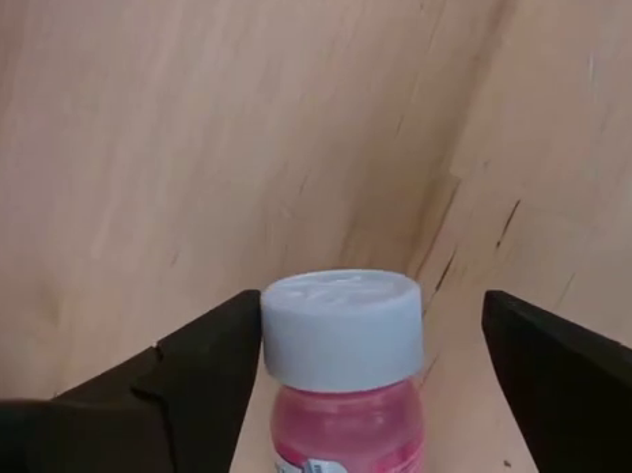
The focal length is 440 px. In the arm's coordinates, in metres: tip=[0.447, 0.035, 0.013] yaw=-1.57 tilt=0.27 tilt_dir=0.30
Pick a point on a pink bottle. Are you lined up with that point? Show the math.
Pink bottle: at (343, 378)
Where the gripper would land: (379, 306)
Gap right in the image ≈ -0.008 m
Gap up in the image ≈ -0.008 m
Image right, in the arm's axes = (cos(yaw), sin(yaw)) = (cos(-1.57), sin(-1.57)) = (0.001, -1.000)
Image up, in the arm's axes = (-sin(yaw), cos(yaw)) = (1.000, 0.001)
Move = gap right × image right + gap up × image up = -0.008 × (0.001, -1.000) + (-0.008) × (1.000, 0.001) = (-0.008, 0.008) m
New position = tip + move = (0.447, 0.035) + (-0.008, 0.008) = (0.439, 0.043) m
Length of the move = √((-0.008)² + 0.008²) = 0.011 m
Lined up (within 0.02 m)? 0.011 < 0.02, so yes
